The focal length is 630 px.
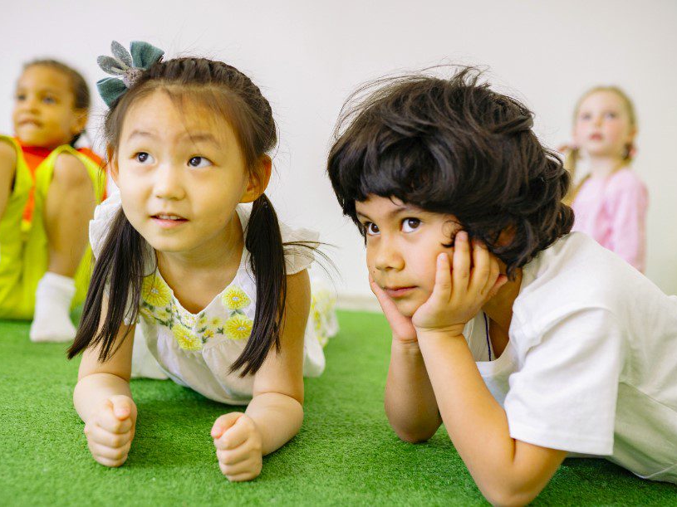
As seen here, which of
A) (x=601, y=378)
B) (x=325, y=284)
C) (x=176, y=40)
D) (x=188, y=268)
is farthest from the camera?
(x=176, y=40)

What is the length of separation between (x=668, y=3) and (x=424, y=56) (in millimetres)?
972

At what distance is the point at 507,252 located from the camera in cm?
69

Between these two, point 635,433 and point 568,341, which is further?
point 635,433

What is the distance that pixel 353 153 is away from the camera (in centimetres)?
71

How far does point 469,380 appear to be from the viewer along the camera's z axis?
659 millimetres

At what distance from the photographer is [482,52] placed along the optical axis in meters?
2.48

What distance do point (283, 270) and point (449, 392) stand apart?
33cm

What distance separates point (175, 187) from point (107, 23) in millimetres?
2032

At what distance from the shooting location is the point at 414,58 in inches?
96.7

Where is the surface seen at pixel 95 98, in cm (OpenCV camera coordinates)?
(-79, -51, 203)

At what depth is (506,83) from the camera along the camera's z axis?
7.69ft

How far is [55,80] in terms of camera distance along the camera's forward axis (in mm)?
1735

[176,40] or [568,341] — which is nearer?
[568,341]

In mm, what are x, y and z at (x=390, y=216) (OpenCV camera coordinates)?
(58, -41, 694)

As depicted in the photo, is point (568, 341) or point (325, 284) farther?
point (325, 284)

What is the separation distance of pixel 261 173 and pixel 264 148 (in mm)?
40

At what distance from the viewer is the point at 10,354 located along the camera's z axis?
1.20 m

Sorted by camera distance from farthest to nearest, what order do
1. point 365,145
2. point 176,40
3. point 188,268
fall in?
point 176,40 → point 188,268 → point 365,145

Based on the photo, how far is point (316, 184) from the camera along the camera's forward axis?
93.2 inches

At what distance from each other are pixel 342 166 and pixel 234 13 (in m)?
1.95

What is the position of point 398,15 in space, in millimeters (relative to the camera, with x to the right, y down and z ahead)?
(235, -938, 2473)

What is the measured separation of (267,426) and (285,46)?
1967mm
